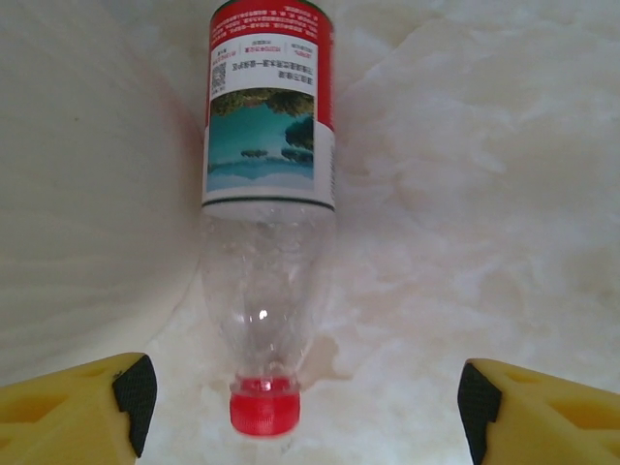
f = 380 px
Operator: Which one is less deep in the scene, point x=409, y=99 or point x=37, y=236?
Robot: point x=37, y=236
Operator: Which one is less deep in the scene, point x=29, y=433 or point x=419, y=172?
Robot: point x=29, y=433
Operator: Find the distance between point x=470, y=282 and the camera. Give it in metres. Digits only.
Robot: 0.196
